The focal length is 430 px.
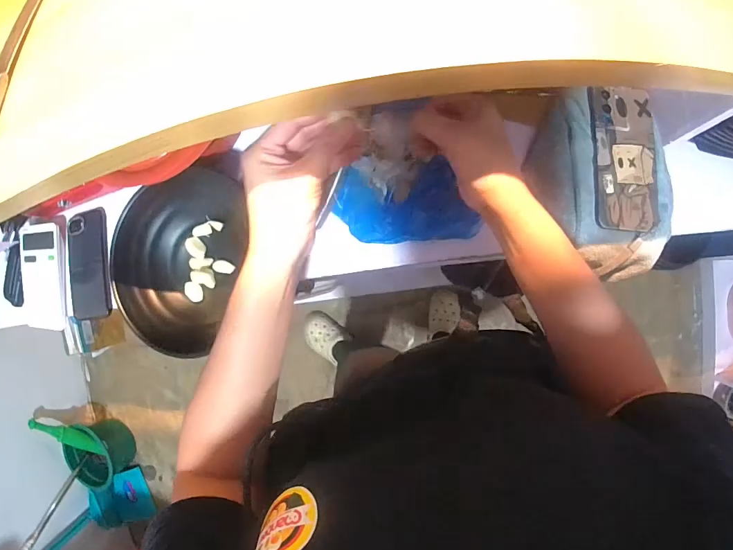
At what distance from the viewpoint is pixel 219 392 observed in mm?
309

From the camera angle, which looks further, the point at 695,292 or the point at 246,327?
the point at 695,292

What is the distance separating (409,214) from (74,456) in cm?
184.3

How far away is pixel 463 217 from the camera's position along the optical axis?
38.9 cm

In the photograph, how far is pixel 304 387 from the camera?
1.337 metres

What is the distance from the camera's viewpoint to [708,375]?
112.1 cm

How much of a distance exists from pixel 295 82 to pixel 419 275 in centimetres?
87.9

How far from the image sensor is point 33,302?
510 millimetres

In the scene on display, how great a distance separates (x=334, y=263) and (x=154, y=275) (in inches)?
8.60

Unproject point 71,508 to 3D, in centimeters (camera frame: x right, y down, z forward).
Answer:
(-119.9, 93.1, 121.9)

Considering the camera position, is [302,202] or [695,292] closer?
[302,202]

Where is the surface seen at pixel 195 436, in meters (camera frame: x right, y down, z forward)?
(-0.139, 0.131, 0.308)

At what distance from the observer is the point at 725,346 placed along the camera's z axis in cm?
106.5

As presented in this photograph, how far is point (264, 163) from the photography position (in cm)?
29.2

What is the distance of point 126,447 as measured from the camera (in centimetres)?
148.4

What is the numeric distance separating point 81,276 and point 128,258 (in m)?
0.132

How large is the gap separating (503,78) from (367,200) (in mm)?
219

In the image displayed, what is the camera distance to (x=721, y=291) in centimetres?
107.1

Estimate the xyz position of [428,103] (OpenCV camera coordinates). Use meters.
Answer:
(0.050, -0.138, 0.320)

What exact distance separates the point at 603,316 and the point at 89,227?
0.609m
